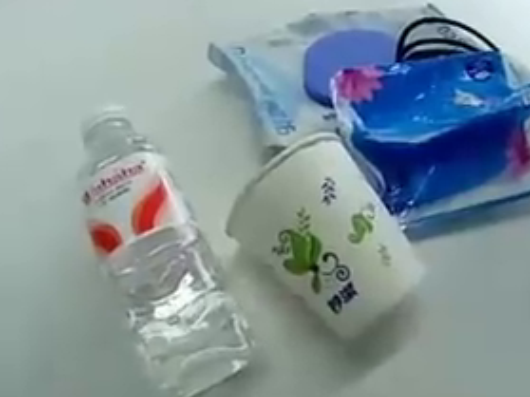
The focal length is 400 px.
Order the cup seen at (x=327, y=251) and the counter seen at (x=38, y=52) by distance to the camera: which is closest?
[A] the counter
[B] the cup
[B] the cup
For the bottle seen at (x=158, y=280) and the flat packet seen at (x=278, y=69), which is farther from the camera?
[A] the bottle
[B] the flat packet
[B] the flat packet
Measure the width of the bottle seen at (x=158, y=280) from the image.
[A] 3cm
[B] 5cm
[B] 5cm
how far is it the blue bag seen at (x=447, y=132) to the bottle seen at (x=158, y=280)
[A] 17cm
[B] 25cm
[A] 17cm
